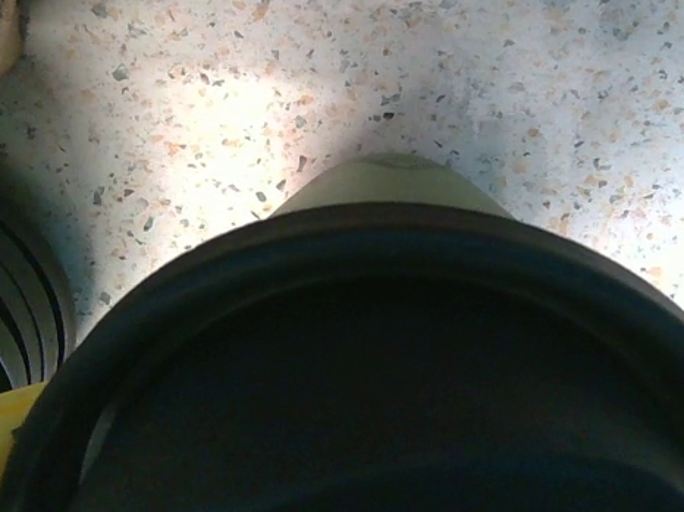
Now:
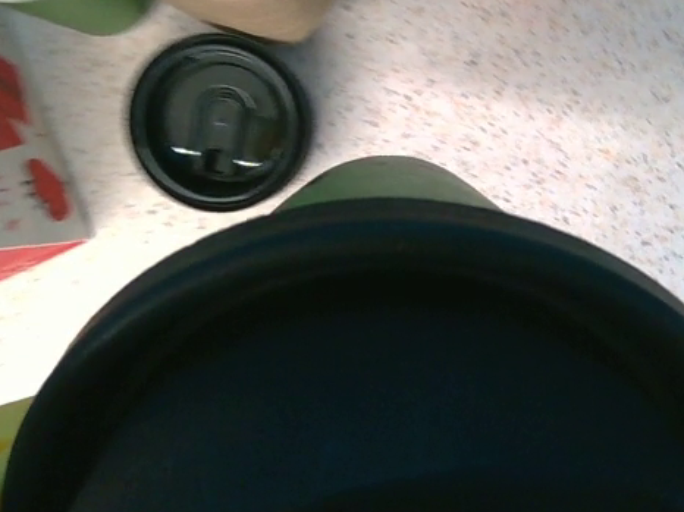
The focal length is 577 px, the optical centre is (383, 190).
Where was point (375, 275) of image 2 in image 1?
on the gripper
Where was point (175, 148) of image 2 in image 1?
out of view
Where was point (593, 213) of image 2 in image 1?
hidden
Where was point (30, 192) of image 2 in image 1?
out of view
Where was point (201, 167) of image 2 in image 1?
out of view
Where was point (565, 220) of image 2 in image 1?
hidden
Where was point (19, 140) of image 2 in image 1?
out of view
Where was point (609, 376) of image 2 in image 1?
on the gripper
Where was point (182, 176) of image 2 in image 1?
out of view
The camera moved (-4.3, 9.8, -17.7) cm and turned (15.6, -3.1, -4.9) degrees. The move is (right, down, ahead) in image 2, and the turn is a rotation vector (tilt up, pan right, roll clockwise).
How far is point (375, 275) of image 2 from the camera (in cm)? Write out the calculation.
In image 1: it moves with the camera, so can't triangulate
Depth ≈ 6.0 cm
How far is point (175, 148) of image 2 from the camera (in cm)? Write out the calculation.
In image 1: out of view, so can't triangulate
Depth ≈ 30.0 cm
